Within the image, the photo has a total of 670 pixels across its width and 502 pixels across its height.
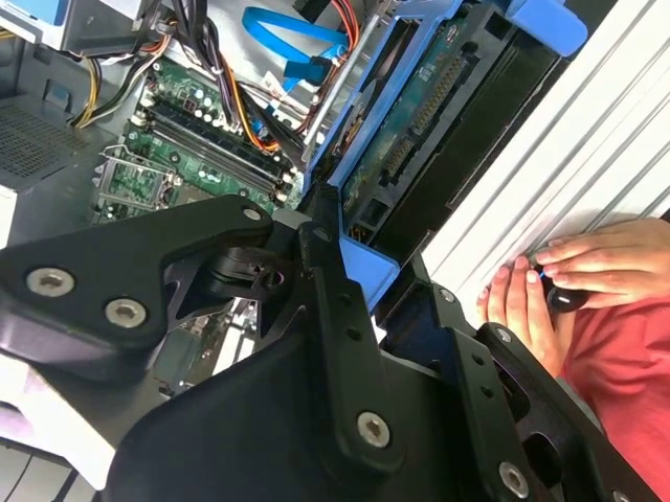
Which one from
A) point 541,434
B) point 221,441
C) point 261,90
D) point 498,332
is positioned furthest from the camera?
point 261,90

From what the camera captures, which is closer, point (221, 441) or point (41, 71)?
point (221, 441)

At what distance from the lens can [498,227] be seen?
468 millimetres

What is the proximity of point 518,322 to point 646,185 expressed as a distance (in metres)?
0.199

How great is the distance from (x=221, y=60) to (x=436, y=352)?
29.7 centimetres

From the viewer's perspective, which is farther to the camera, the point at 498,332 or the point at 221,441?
the point at 498,332

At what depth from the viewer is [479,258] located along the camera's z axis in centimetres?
48.8

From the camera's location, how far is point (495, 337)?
11.5 centimetres

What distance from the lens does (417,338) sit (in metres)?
0.116

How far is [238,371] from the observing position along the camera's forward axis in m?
0.071

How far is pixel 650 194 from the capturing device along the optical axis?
0.444m

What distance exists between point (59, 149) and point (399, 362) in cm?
37.1

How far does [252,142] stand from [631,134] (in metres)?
0.376

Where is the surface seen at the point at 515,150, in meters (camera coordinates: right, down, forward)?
(0.188, -0.102, 0.425)

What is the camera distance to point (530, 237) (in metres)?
0.473

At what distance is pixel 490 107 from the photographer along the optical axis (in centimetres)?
10.8

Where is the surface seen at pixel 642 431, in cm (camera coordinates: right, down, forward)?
(42.5, 25.1, 56.5)

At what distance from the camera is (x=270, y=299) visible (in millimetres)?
108

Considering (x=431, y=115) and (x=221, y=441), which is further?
(x=431, y=115)

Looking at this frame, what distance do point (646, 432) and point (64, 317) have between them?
724 millimetres

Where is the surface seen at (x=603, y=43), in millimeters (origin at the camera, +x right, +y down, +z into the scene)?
(247, -188, 375)

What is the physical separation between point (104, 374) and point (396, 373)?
54mm

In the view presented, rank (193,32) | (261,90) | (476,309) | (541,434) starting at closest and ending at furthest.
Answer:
(541,434) < (193,32) < (261,90) < (476,309)
